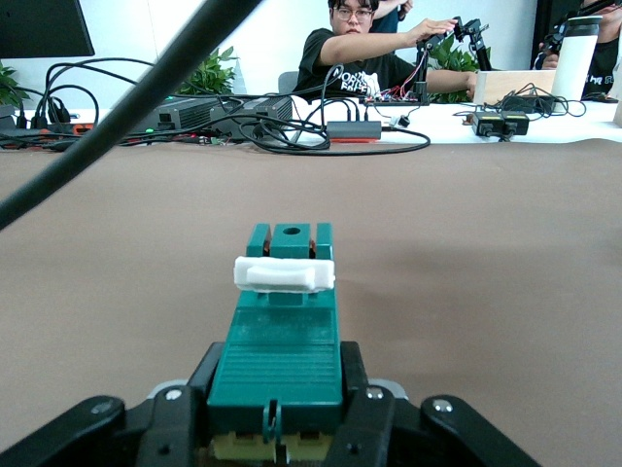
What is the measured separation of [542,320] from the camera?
0.198 meters

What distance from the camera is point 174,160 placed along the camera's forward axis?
541 millimetres

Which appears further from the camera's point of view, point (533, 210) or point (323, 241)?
point (533, 210)

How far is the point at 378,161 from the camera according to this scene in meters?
0.511

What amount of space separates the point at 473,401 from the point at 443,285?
0.287 ft

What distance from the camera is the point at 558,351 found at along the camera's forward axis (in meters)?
0.177

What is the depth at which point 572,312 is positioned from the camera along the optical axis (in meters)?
0.203

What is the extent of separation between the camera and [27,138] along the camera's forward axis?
2.113 ft

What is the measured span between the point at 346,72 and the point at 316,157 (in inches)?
44.98

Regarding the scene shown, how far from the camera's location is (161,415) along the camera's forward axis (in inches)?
4.11

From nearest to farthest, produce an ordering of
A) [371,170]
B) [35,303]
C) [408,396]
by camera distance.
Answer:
1. [408,396]
2. [35,303]
3. [371,170]

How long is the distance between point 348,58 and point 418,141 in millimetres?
913

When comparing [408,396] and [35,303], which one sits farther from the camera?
[35,303]

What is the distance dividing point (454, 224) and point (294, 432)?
243 millimetres

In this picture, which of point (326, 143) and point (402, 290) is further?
point (326, 143)

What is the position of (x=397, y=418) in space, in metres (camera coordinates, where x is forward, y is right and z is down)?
(0.111, 0.025, 0.053)

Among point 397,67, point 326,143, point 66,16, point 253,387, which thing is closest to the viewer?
point 253,387

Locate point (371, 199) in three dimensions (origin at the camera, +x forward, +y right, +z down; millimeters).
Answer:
(372, 57, -37)

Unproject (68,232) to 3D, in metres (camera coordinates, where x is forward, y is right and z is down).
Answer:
(0.319, -0.209, -0.005)

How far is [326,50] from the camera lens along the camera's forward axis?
4.596 feet

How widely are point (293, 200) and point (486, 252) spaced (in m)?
0.185

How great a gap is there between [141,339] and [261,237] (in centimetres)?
8.3

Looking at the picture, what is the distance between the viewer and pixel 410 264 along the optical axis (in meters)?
0.255
